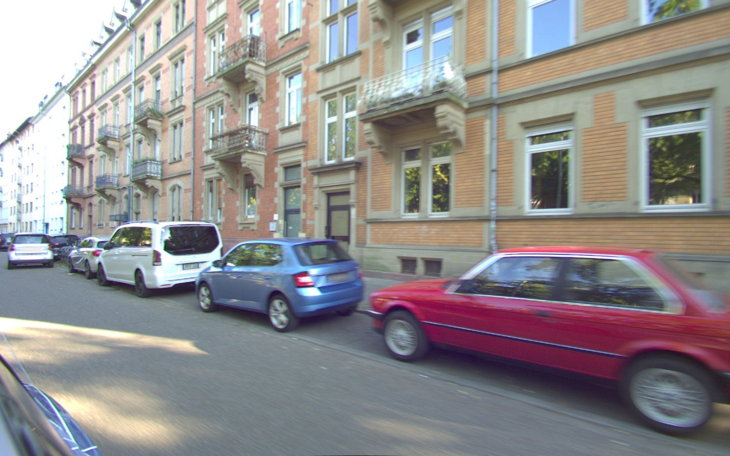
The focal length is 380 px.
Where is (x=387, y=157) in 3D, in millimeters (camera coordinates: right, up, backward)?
(835, 2028, -11353)

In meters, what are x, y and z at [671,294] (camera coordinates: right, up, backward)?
(2.71, -0.57, -3.29)

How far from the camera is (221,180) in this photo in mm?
18690

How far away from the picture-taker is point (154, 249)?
900 centimetres

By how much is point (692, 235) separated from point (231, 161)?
15.9 m

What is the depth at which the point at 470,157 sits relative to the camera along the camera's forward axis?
967cm

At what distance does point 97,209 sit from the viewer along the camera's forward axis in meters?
32.3

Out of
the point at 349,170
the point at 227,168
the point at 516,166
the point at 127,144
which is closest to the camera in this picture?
the point at 516,166

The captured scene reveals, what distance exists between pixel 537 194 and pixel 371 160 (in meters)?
4.84

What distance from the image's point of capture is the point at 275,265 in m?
6.18

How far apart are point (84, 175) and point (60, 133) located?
37.6 feet

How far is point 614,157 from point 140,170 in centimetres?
2442

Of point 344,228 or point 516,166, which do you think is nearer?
point 516,166

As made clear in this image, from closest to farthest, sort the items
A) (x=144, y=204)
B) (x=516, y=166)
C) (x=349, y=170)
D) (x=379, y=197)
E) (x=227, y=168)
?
(x=516, y=166) < (x=379, y=197) < (x=349, y=170) < (x=227, y=168) < (x=144, y=204)

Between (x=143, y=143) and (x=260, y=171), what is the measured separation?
1445cm

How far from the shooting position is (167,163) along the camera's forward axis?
22571mm

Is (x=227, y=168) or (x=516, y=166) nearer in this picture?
(x=516, y=166)

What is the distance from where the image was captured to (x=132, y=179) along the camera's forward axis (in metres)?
26.7

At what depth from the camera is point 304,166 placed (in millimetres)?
14163

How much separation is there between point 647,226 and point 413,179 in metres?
6.85

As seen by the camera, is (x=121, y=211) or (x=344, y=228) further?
(x=121, y=211)

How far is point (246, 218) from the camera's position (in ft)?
56.8

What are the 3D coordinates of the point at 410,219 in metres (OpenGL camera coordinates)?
(1.46, 0.20, -10.77)
